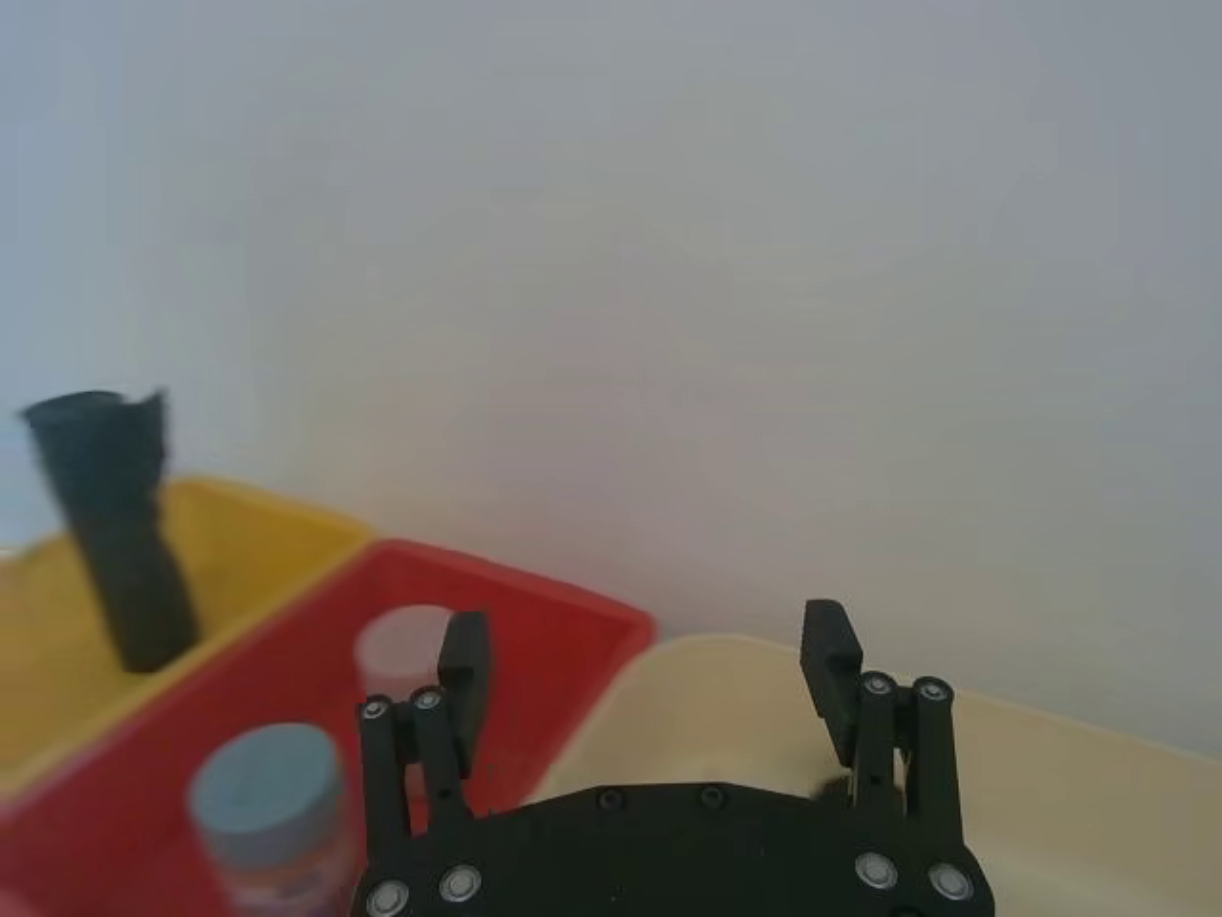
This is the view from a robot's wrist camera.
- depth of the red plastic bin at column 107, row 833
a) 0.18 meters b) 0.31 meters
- b
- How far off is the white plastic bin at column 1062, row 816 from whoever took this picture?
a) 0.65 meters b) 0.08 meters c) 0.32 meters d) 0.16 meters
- c
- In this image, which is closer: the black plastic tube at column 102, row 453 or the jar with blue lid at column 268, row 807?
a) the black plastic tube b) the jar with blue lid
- b
